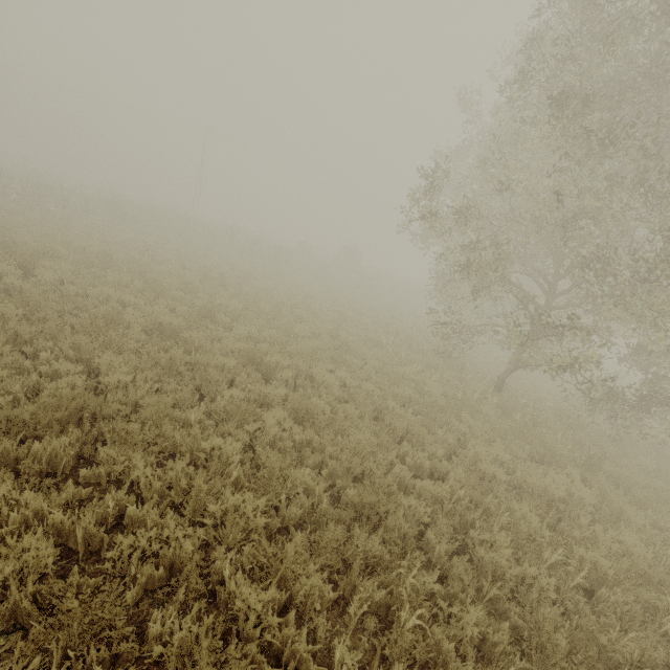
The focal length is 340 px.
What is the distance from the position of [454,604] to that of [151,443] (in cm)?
445

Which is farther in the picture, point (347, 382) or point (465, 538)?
point (347, 382)

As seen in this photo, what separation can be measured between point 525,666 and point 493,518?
1953 millimetres

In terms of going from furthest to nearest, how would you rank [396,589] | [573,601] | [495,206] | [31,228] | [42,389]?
[31,228] > [495,206] > [42,389] > [573,601] > [396,589]

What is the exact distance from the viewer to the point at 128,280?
10633 millimetres

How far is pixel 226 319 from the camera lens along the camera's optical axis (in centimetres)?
1048

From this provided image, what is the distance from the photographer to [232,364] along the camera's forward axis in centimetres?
737

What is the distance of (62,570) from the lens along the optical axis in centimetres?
326

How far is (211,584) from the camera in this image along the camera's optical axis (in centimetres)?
346

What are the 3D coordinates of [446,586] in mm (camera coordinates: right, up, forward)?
(1416, -3197, 4254)

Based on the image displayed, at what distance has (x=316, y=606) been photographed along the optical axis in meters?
3.41

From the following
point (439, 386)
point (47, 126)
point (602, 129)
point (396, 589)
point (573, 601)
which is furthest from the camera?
point (47, 126)

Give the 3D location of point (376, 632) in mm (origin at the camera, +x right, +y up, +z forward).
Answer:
(441, -3179, 3576)

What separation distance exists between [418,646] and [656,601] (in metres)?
3.72

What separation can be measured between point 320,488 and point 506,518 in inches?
115

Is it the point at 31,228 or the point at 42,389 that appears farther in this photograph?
the point at 31,228

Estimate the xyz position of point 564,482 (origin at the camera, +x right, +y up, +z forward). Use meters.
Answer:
(4.89, -3.13, 7.12)

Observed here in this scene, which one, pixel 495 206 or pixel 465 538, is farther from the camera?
pixel 495 206

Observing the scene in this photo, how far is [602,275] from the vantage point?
7934 millimetres

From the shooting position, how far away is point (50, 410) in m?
4.71

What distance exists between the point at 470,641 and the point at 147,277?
12702mm
